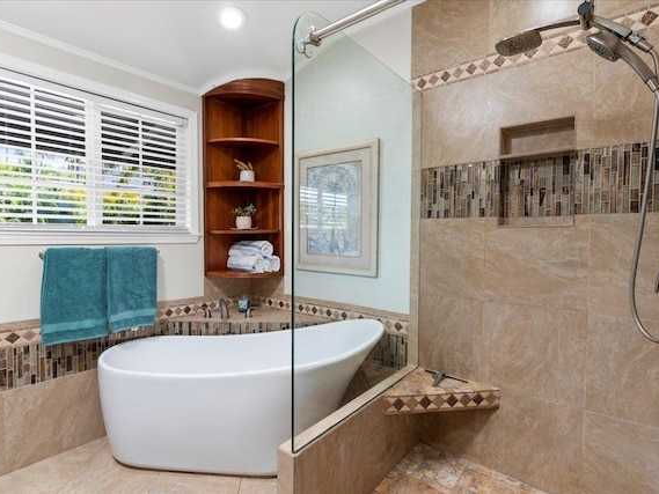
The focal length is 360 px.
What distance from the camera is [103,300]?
7.15 ft

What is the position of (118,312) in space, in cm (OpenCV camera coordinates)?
(-127, 40, 221)

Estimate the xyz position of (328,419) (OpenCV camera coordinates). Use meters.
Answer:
(0.00, 0.73, 1.52)

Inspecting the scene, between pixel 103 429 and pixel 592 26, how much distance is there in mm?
3149

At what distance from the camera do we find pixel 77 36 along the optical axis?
2.05 m

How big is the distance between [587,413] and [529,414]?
0.78ft

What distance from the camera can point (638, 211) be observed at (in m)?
1.40

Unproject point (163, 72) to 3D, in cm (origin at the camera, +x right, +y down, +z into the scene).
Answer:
(-112, -118, 245)

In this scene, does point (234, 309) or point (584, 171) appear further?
point (234, 309)

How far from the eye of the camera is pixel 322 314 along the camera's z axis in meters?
1.59

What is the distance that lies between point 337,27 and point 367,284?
1.14 meters

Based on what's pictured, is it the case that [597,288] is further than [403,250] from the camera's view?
No

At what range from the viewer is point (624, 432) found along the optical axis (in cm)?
145

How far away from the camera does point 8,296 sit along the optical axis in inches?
75.9

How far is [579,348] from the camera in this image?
1549 mm

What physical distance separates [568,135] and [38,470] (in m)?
3.11

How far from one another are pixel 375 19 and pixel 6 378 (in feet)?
9.27

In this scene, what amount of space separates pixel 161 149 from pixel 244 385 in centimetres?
176

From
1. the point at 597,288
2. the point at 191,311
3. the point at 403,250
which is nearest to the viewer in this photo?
the point at 597,288

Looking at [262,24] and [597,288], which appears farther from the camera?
[262,24]

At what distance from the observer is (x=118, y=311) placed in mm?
2205

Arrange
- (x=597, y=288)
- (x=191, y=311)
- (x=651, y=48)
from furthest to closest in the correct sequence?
(x=191, y=311) → (x=597, y=288) → (x=651, y=48)

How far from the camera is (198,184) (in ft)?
8.93
